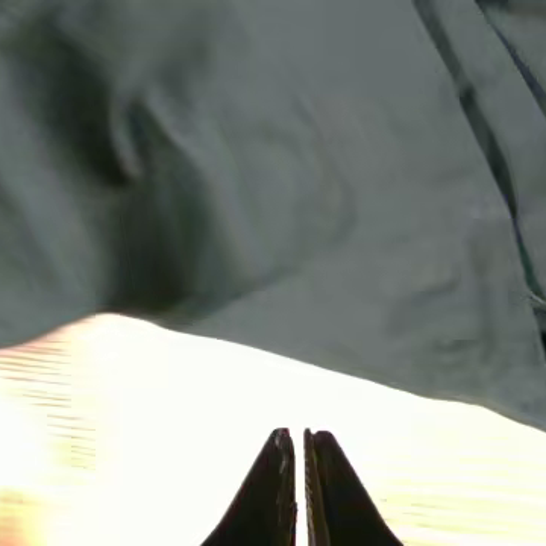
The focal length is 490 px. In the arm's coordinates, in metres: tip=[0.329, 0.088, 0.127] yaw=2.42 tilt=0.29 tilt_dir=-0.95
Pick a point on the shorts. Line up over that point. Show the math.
Shorts: pixel (282, 197)
Spot straight below the gripper: (398, 245)
Gap right in the picture ~ -0.053 m
Gap up in the picture ~ 0.018 m
Picture right, in the arm's axes = (cos(yaw), sin(yaw)) = (cos(2.42), sin(2.42)) = (-0.751, 0.661)
Picture up, in the arm's axes = (-sin(yaw), cos(yaw)) = (-0.661, -0.751)
Move = gap right * picture right + gap up * picture up = -0.053 * (-0.751, 0.661) + 0.018 * (-0.661, -0.751) = (0.028, -0.049) m
Goal = tip + move = (0.329, 0.088) + (0.028, -0.049) = (0.357, 0.039) m
Length of the move = sqrt(0.028**2 + (-0.049)**2) = 0.056 m
Lined up already (within 0.02 m)? 0.056 >= 0.02, so no
